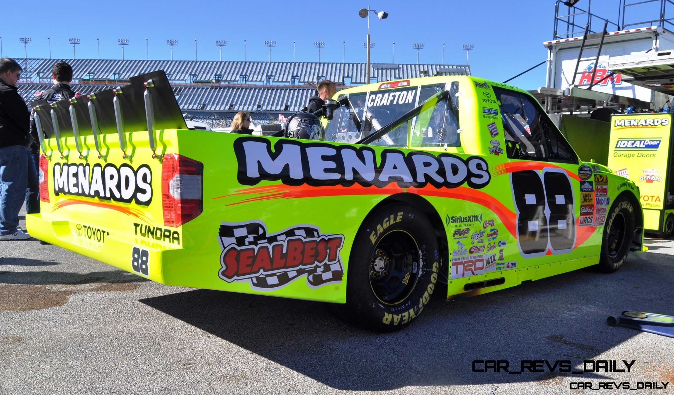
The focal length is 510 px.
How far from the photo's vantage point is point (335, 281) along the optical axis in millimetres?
2949

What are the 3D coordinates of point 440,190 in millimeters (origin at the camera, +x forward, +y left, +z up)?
(3492, -709, 46)

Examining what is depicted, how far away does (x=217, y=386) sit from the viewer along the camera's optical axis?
2.47 meters

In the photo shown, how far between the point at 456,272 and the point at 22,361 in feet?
8.89

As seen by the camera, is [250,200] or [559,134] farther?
[559,134]

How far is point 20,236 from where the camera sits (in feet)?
19.4

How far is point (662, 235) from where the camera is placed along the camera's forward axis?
8.16 m

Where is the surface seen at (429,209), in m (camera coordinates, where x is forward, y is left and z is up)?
(3.49, -0.64, -0.08)

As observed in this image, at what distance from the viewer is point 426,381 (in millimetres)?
2668

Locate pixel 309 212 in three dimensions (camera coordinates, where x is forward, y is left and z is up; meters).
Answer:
(2.81, 0.15, -0.08)

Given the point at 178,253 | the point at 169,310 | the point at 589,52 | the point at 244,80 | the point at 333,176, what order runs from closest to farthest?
1. the point at 178,253
2. the point at 333,176
3. the point at 169,310
4. the point at 589,52
5. the point at 244,80

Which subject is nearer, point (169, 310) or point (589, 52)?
point (169, 310)

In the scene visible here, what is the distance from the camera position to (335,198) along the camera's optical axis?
9.58 ft

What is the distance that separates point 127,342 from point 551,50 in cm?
1310

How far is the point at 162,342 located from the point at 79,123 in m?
1.51

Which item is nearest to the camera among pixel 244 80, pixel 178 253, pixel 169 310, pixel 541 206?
pixel 178 253

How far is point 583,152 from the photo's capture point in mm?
10391

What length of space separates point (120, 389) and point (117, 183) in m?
1.13

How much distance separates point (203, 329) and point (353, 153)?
1.48 m

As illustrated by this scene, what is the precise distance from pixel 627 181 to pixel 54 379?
5584 millimetres

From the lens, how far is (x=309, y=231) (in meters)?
2.82

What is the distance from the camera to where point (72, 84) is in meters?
43.9

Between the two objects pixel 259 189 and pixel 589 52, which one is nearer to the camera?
pixel 259 189
